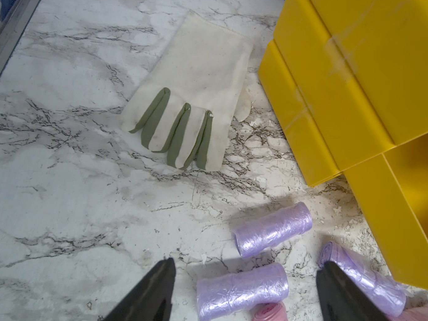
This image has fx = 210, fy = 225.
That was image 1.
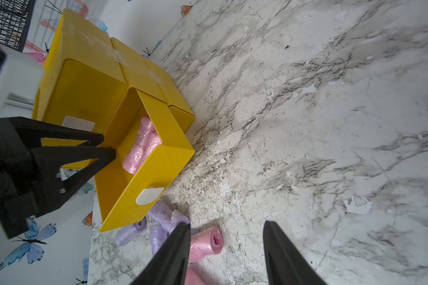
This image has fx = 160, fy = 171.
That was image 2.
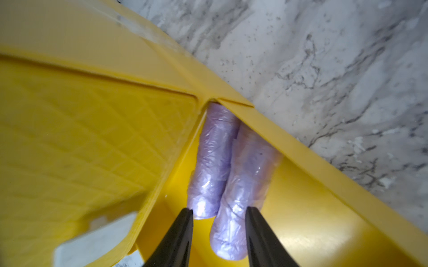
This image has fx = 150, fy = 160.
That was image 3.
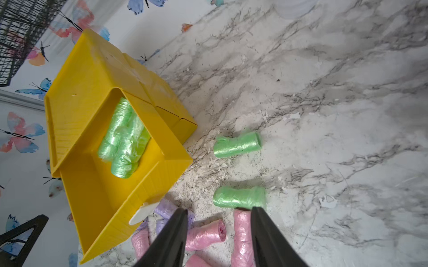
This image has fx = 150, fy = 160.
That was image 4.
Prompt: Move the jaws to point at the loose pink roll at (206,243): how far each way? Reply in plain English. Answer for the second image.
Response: Translate 1.0 inches to the left and 6.4 inches down.

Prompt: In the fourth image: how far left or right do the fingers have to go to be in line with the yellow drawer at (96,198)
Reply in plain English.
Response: Close to 8.3 inches to the left.

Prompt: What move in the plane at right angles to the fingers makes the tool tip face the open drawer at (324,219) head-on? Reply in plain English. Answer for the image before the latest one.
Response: Move 3.3 inches to the right and 0.8 inches down.

